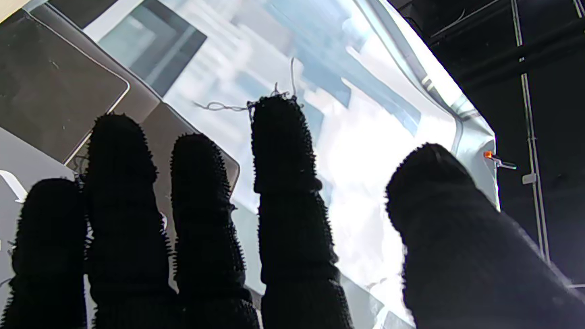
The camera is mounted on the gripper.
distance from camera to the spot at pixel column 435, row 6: 4265 millimetres
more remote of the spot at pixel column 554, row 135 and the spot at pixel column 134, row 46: The spot at pixel column 554, row 135
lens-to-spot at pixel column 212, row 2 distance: 725 millimetres
